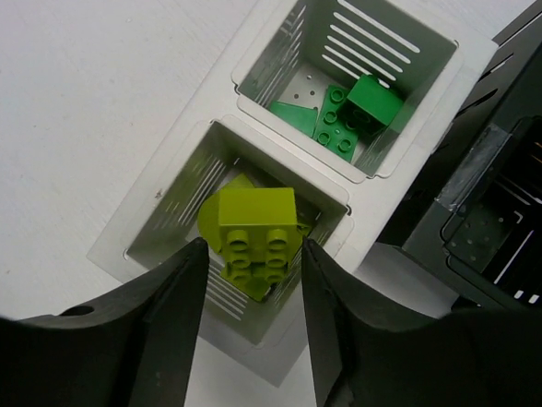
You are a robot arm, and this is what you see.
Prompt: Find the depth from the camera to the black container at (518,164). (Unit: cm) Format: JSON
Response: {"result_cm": 20.8}

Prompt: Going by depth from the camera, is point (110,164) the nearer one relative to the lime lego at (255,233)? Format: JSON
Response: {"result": false}

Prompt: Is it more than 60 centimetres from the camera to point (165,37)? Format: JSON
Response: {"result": false}

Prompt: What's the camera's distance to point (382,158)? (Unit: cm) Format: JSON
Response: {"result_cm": 17.2}

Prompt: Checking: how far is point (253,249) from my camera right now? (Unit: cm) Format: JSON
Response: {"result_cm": 15.9}

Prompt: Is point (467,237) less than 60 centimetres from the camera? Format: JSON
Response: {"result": true}

